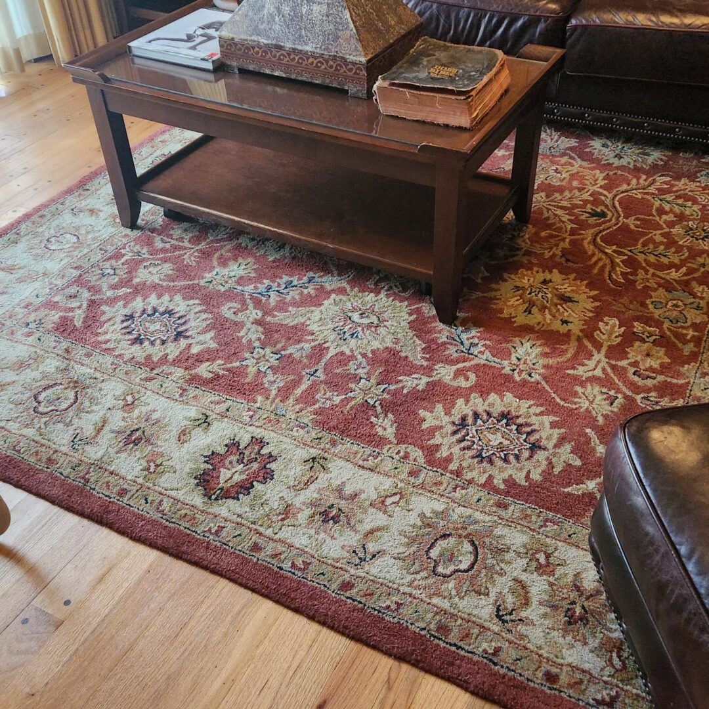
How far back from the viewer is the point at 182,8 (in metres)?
2.19

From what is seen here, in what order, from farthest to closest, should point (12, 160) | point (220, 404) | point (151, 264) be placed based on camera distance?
1. point (12, 160)
2. point (151, 264)
3. point (220, 404)

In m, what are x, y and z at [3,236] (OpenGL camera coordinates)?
(-0.99, 0.34, -2.19)

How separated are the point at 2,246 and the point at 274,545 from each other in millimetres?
1316

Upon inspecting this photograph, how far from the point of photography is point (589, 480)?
144cm

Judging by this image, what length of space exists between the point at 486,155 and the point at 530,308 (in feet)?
1.32

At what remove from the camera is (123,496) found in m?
1.44

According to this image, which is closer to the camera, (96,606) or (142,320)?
(96,606)

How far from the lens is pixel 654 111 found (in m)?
2.34

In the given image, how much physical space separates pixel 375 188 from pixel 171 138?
93 centimetres

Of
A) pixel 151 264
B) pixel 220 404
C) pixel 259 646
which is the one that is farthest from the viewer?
pixel 151 264

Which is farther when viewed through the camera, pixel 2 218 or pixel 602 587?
pixel 2 218

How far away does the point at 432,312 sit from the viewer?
1.87 meters

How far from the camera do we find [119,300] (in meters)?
1.94

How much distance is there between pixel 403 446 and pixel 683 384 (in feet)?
2.04

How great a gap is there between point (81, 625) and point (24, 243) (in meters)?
1.26

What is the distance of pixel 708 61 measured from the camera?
2.17 meters

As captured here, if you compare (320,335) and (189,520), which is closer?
(189,520)

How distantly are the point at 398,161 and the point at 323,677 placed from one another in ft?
3.30

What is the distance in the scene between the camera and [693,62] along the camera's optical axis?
7.19 ft

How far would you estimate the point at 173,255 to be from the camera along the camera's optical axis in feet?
6.87

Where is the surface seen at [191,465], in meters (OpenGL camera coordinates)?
(-0.32, -0.22, -1.50)

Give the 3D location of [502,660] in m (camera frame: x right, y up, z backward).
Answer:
(0.23, -0.47, -1.18)
